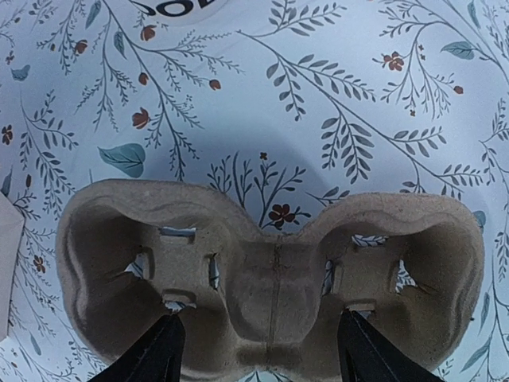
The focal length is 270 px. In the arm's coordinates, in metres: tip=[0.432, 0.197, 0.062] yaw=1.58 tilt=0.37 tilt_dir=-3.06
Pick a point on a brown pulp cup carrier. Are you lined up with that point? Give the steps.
Brown pulp cup carrier: at (267, 318)
Where the gripper would land: (259, 316)
Gap right in the picture ≈ 0.003 m
Gap up in the picture ≈ -0.001 m
Picture right, in the arm's axes = (cos(yaw), sin(yaw)) = (cos(1.58), sin(1.58)) = (-0.009, 1.000)
Picture up, in the arm's axes = (-sin(yaw), cos(yaw)) = (-1.000, -0.009)
Move = gap right · picture right + gap up · picture up = 0.003 · (-0.009, 1.000) + (-0.001) · (-1.000, -0.009) = (0.001, 0.003) m
New position = tip + move = (0.432, 0.197) + (0.001, 0.003) = (0.433, 0.200) m
Distance to move = √(0.001² + 0.003²) = 0.003 m
Lined up (within 0.02 m)? 0.003 < 0.02, so yes
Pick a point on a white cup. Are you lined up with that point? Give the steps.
White cup: at (176, 12)
Where the gripper would land: (259, 316)
Gap right in the picture ≈ -0.041 m
Gap up in the picture ≈ 0.144 m
Picture right, in the arm's axes = (cos(yaw), sin(yaw)) = (cos(1.58), sin(1.58)) = (-0.009, 1.000)
Picture up, in the arm's axes = (-sin(yaw), cos(yaw)) = (-1.000, -0.009)
Move = gap right · picture right + gap up · picture up = -0.041 · (-0.009, 1.000) + 0.144 · (-1.000, -0.009) = (-0.144, -0.042) m
New position = tip + move = (0.432, 0.197) + (-0.144, -0.042) = (0.288, 0.155) m
Distance to move = √((-0.144)² + (-0.042)²) = 0.150 m
Lined up (within 0.02 m)? 0.150 ≥ 0.02, so no
